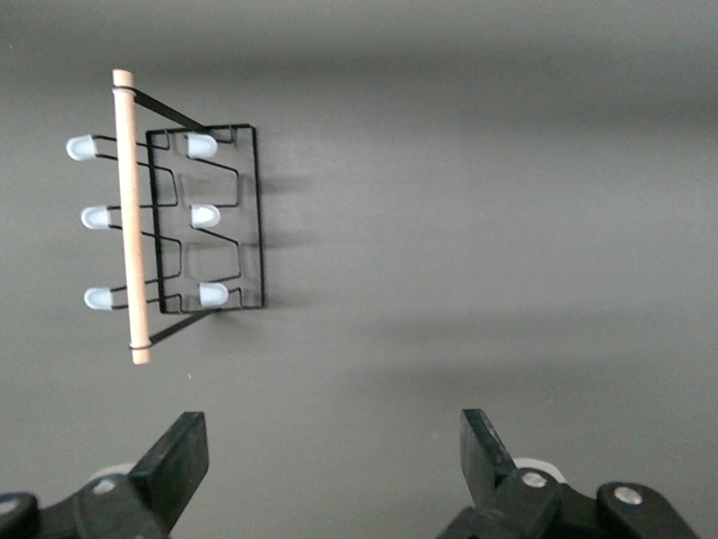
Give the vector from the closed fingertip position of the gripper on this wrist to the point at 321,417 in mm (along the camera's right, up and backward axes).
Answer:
(-43, -123, -401)

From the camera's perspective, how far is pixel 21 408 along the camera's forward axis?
573 millimetres

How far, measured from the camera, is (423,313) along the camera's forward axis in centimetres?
54.9

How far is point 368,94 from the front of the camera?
0.526 metres

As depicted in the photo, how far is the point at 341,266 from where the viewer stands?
54.6 cm

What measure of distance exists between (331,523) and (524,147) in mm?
546

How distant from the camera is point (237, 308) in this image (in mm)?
554

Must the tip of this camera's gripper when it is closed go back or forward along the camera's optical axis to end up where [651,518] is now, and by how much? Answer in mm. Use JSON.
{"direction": "back", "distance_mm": 75}

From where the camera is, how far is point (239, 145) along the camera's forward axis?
0.535 meters

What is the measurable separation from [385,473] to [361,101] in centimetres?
47.4

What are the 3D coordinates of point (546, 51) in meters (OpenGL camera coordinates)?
(0.221, 0.267, -0.516)

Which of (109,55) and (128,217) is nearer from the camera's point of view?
(128,217)

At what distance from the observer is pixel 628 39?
0.513m

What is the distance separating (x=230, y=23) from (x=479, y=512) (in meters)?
0.587

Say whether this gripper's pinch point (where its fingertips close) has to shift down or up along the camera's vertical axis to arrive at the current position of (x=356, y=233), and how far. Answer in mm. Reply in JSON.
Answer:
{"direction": "up", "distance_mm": 114}

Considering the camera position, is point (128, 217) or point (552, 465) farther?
point (552, 465)

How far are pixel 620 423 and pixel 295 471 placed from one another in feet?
1.404

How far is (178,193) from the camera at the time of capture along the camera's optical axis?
1.780 ft

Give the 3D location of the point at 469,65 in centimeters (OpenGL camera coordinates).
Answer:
(12.9, 25.1, -52.0)

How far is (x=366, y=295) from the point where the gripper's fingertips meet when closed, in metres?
0.386

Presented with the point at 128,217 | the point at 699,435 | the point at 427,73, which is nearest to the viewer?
the point at 128,217

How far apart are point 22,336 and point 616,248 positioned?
76.9 centimetres

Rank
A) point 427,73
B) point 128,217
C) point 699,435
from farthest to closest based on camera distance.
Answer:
1. point 699,435
2. point 427,73
3. point 128,217

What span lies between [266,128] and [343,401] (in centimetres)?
35.7

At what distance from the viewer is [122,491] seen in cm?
10.4

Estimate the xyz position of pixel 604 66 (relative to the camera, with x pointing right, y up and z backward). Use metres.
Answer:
(0.290, 0.249, -0.516)

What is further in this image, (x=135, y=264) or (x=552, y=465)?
(x=552, y=465)
